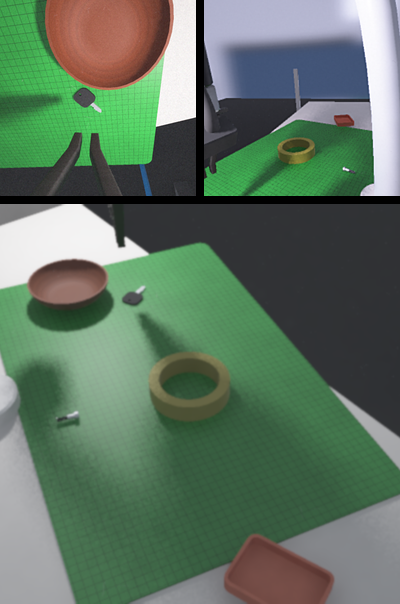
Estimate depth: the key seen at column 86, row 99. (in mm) 192 millimeters
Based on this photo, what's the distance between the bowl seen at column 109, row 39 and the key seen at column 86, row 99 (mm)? 88 millimeters
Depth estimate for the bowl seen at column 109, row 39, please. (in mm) 149 millimeters
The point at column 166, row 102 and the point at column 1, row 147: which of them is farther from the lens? The point at column 1, row 147
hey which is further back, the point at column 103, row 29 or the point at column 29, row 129 The point at column 29, row 129
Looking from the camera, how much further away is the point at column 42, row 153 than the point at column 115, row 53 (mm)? 113 millimeters
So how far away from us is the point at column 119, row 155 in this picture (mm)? 256 millimeters
